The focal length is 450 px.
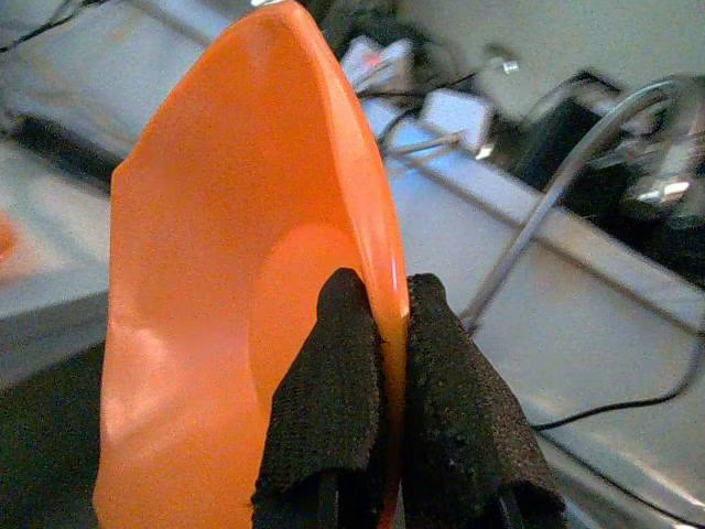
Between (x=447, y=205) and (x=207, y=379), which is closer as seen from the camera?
(x=207, y=379)

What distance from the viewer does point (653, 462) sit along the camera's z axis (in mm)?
504

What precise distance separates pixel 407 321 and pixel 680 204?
0.244 meters

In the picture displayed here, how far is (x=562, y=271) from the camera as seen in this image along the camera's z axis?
1.604ft

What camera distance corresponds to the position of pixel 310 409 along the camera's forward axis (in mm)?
61

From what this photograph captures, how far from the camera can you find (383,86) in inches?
18.83

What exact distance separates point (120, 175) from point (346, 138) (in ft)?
0.509

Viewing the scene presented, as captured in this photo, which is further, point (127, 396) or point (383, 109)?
point (383, 109)

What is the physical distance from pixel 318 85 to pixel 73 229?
1.131 feet

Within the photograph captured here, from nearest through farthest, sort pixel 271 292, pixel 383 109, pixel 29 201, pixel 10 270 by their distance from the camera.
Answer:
pixel 271 292, pixel 10 270, pixel 29 201, pixel 383 109

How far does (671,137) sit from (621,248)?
0.236m

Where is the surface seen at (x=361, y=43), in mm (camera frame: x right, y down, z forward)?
(10, -248, 505)

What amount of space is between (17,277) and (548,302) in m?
0.483

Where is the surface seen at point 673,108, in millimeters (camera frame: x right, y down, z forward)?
(191, -90, 262)

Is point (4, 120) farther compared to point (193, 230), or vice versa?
point (4, 120)

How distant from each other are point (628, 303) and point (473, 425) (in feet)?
1.696

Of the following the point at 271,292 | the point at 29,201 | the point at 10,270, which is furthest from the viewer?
the point at 29,201

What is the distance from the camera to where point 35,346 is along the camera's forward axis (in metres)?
0.222

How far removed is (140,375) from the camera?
0.211 metres

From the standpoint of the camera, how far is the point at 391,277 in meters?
0.077

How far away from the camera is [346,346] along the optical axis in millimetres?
68

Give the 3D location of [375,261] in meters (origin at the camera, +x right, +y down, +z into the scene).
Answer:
(0.004, 0.000, 0.078)

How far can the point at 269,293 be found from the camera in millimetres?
189
